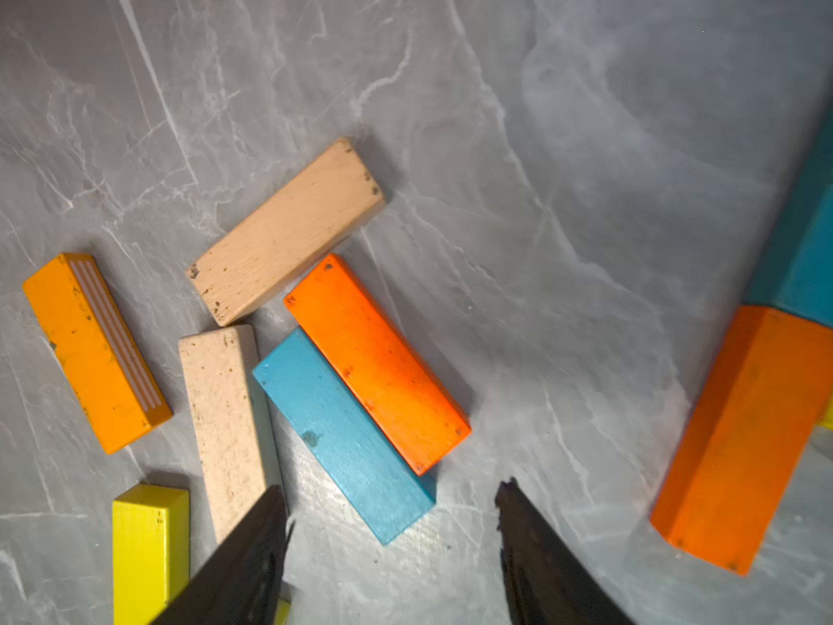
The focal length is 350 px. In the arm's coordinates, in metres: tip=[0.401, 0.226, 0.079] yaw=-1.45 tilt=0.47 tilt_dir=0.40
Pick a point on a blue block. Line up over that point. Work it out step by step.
Blue block: pixel (385, 491)
Where the gripper would land: (412, 434)
Offset right in the image ≈ -0.012 m
Offset up in the image ≈ -0.024 m
Image right, in the arm's axes = (cos(yaw), sin(yaw)) = (cos(-1.45), sin(-1.45)) = (0.121, -0.993)
Image up, in the arm's axes = (-sin(yaw), cos(yaw)) = (0.993, 0.121)
Move = offset right × image right + offset up × image up = -0.012 × (0.121, -0.993) + (-0.024) × (0.993, 0.121) = (-0.025, 0.009) m
Goal = tip + move = (0.401, 0.226) + (-0.025, 0.009) = (0.376, 0.235) m
Length of the move = √((-0.025)² + 0.009²) = 0.027 m
Lined up already (within 0.02 m)? 0.027 ≥ 0.02, so no
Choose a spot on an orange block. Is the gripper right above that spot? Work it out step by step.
Orange block: pixel (781, 357)
Where the gripper would land: (412, 434)
Offset right in the image ≈ 0.133 m
Offset up in the image ≈ 0.033 m
Image right, in the arm's axes = (cos(yaw), sin(yaw)) = (cos(-1.45), sin(-1.45)) = (0.121, -0.993)
Image up, in the arm's axes = (-sin(yaw), cos(yaw)) = (0.993, 0.121)
Move = offset right × image right + offset up × image up = 0.133 × (0.121, -0.993) + 0.033 × (0.993, 0.121) = (0.049, -0.128) m
Goal = tip + move = (0.401, 0.226) + (0.049, -0.128) = (0.450, 0.098) m
Length of the move = √(0.049² + (-0.128)²) = 0.137 m
Lined up (within 0.02 m)? 0.137 ≥ 0.02, so no
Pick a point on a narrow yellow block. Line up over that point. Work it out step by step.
Narrow yellow block: pixel (149, 509)
Where the gripper would land: (412, 434)
Offset right in the image ≈ -0.123 m
Offset up in the image ≈ -0.040 m
Image right, in the arm's axes = (cos(yaw), sin(yaw)) = (cos(-1.45), sin(-1.45)) = (0.121, -0.993)
Image up, in the arm's axes = (-sin(yaw), cos(yaw)) = (0.993, 0.121)
Move = offset right × image right + offset up × image up = -0.123 × (0.121, -0.993) + (-0.040) × (0.993, 0.121) = (-0.055, 0.117) m
Goal = tip + move = (0.401, 0.226) + (-0.055, 0.117) = (0.346, 0.343) m
Length of the move = √((-0.055)² + 0.117²) = 0.129 m
Lined up already (within 0.02 m)? 0.129 ≥ 0.02, so no
